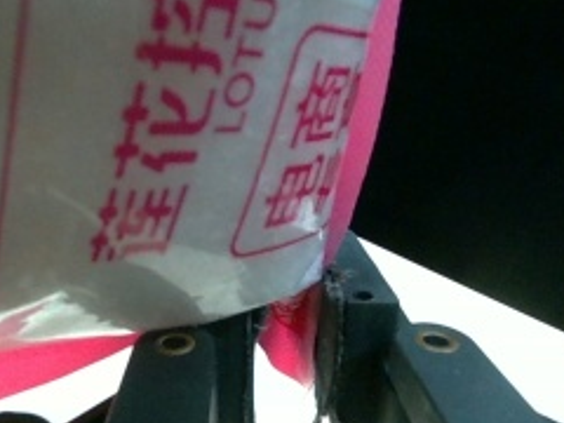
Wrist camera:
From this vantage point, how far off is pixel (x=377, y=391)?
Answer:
approx. 81 mm
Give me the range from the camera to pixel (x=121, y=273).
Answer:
approx. 64 mm
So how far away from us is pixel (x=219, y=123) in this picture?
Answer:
approx. 58 mm
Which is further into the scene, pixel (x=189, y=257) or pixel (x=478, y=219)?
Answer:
pixel (x=478, y=219)
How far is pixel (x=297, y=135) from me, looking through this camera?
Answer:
approx. 65 mm
